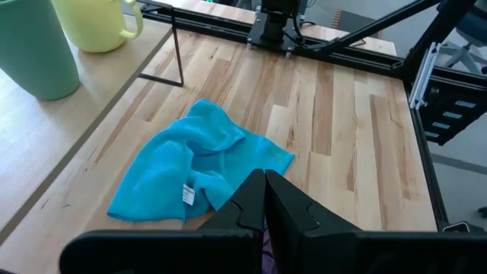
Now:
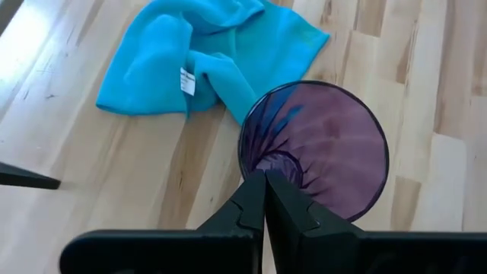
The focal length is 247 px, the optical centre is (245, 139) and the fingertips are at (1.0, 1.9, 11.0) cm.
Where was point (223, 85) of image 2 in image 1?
[215, 196]
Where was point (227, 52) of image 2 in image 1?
[218, 169]
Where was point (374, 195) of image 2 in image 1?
out of view
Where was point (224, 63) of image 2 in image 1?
[217, 180]
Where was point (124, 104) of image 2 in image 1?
[131, 212]
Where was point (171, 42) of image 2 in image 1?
[175, 162]
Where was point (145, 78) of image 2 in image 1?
[152, 190]
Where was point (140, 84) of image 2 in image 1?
[147, 195]
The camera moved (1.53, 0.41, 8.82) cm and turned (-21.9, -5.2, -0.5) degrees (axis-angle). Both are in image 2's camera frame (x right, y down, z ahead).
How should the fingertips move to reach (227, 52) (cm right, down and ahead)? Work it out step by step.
In image 1: (218, 169)
Lens distortion: small
Corrected for the turn = (218, 169) rotated by (21.9, 5.2, 0.5) degrees = (241, 73)
Disparity in y = 73 − 52 = 21 px
Pixels from centre = 73 − 139 = -66 px
Depth = (focal length × move down − pixels from centre × move ahead) ÷ disparity = (247 × 0.41 − (-66) × 8.82) ÷ 21 = (101.27 − (-582.12)) ÷ 21 = 683.39 ÷ 21 = 32.5 cm
Right of the camera = (x − centre x) × depth ÷ focal length = (227 − 245) × 32.5 ÷ 247 = -2.4 cm
Down from the camera = (y − centre y) × depth ÷ focal length = (52 − 139) × 32.5 ÷ 247 = -11.4 cm
Offset = (right, down, depth) − fingertips = (-2.4, -11.4, 32.5) − (1.0, 1.9, 11.0) = (-3.4, -13.3, 21.5) cm
Is that point where the fingertips would close? no
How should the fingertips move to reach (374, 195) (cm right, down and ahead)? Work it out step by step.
In image 1: out of view, so can't triangulate
Depth by eye ≈ 13.3 cm
Right of the camera = (x − centre x) × depth ÷ focal length = (374 − 245) × 13.3 ÷ 247 = 6.9 cm
Down from the camera = (y − centre y) × depth ÷ focal length = (195 − 139) × 13.3 ÷ 247 = 3.0 cm
Offset = (right, down, depth) − fingertips = (6.9, 3.0, 13.3) − (1.0, 1.9, 11.0) = (5.9, 1.1, 2.3) cm
Is that point where the fingertips would close? no
